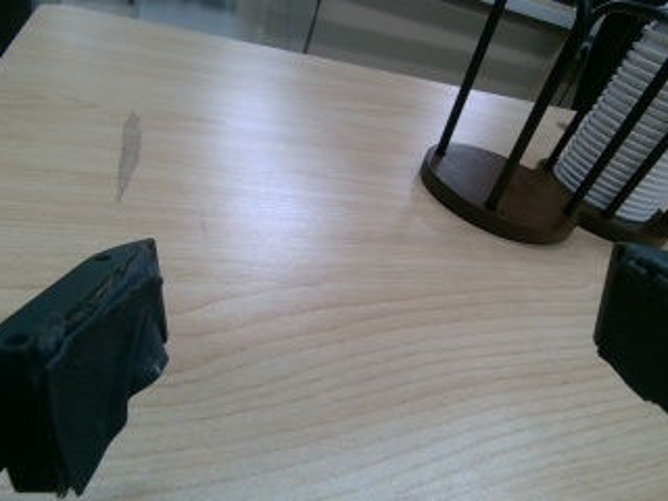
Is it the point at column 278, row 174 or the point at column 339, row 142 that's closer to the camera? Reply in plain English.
The point at column 278, row 174 is closest.
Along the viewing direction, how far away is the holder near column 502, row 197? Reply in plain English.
28.5 centimetres from the camera.
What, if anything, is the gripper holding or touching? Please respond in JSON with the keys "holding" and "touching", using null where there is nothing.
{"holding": null, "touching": null}
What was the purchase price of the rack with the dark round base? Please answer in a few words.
Cannot be determined from the photo.
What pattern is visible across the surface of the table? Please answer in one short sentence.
The table surface displays a light wood-grain pattern.
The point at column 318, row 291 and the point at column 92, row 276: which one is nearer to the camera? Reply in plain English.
That's the point at column 92, row 276.
